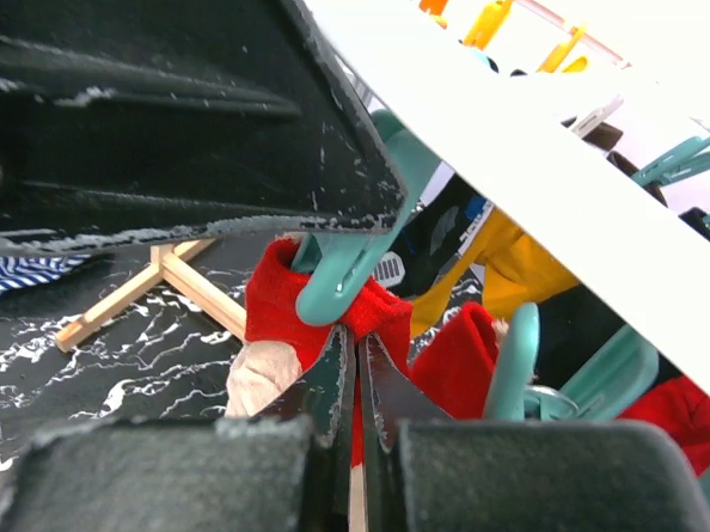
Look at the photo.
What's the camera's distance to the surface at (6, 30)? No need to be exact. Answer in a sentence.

The camera sees the surface at (6, 30) at a depth of 63 mm.

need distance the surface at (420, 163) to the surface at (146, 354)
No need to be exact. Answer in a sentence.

Between the surface at (420, 163) and the surface at (146, 354), the distance is 477 mm.

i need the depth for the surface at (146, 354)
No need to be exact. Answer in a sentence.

Seen from the camera, the surface at (146, 354) lies at a depth of 505 mm.

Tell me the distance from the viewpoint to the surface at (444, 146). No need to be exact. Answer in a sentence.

Looking through the camera, the surface at (444, 146) is about 93 mm away.

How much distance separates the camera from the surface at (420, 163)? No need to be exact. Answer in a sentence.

The surface at (420, 163) lies at roughly 111 mm from the camera.

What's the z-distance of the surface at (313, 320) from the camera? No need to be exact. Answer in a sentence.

The camera sees the surface at (313, 320) at a depth of 128 mm.

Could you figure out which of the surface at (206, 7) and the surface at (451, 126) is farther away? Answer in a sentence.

Comparing the surface at (206, 7) with the surface at (451, 126), the object at greater depth is the surface at (451, 126).

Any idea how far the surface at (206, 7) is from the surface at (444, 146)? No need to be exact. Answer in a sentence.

The estimated distance from the surface at (444, 146) to the surface at (206, 7) is 48 mm.

